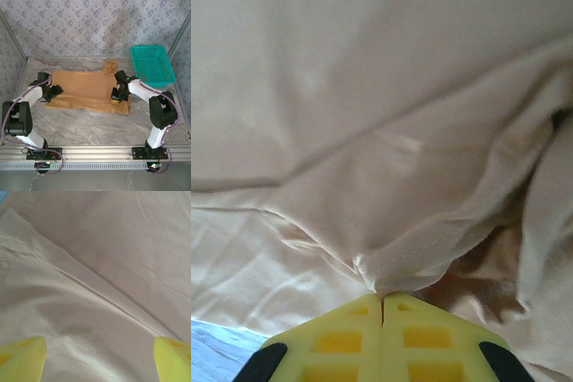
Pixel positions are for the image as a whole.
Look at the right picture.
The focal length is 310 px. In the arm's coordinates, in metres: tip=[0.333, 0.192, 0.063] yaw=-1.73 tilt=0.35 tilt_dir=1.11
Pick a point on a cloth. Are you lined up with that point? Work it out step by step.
Cloth: pixel (417, 263)
Where the gripper would land: (392, 288)
Error right in the picture ≈ 0.007 m
Error up in the picture ≈ 0.007 m
Picture right, in the arm's axes = (cos(yaw), sin(yaw)) = (cos(-1.73), sin(-1.73)) = (-0.159, -0.987)
Picture up, in the arm's axes = (-sin(yaw), cos(yaw)) = (0.987, -0.159)
Move = error right * picture right + error up * picture up = 0.007 * (-0.159, -0.987) + 0.007 * (0.987, -0.159) = (0.006, -0.008) m
Goal = tip + move = (0.333, 0.192) + (0.006, -0.008) = (0.339, 0.184) m
Distance to move = sqrt(0.006^2 + (-0.008)^2) = 0.010 m
Lined up (within 0.02 m)? 0.010 < 0.02, so yes
